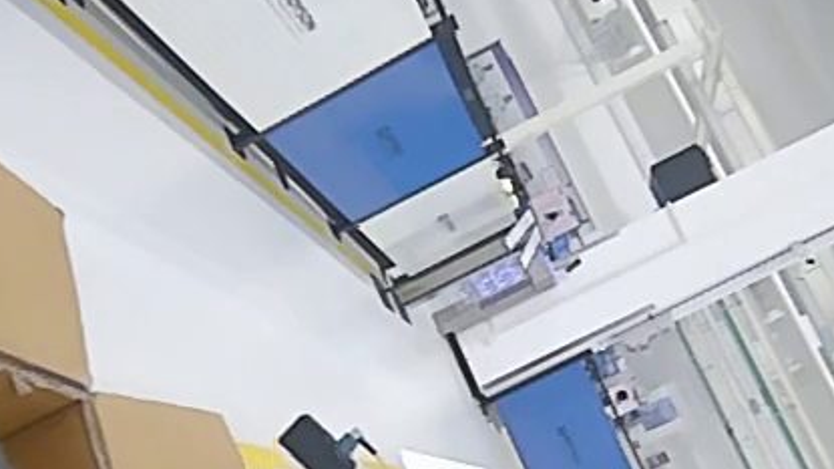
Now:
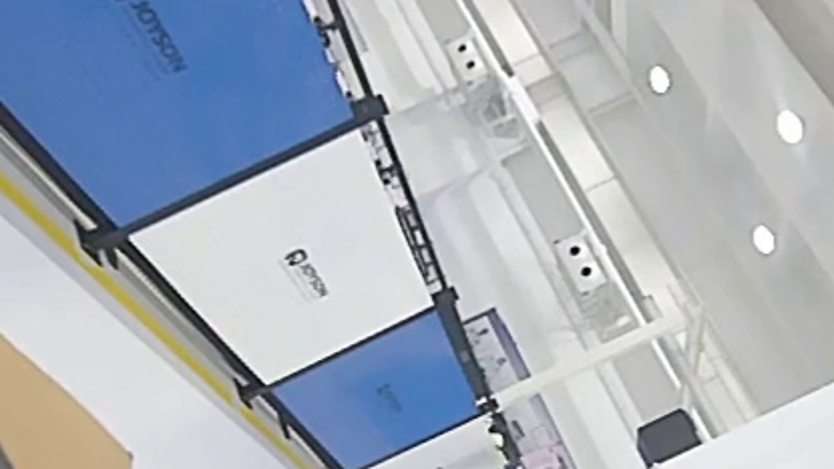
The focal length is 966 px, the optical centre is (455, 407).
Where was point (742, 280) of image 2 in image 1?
[764, 0]
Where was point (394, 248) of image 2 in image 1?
out of view
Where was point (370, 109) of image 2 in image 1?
out of view
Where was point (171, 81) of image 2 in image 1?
out of view
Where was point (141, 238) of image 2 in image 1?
out of view
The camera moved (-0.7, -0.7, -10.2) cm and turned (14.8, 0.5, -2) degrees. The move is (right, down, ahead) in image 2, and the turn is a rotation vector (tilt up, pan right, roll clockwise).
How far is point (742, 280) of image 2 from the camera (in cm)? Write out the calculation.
In image 1: (764, 0)
Lens distortion: small
Corrected for the turn = (764, 0) rotated by (-14.8, -0.5, 2) degrees = (743, 281)
Shift in x = 743 - 742 = 1 px, too small to triangulate
Depth ~ 764.2 cm
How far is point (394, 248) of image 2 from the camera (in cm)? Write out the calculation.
In image 1: out of view, so can't triangulate
Depth ~ 401.9 cm
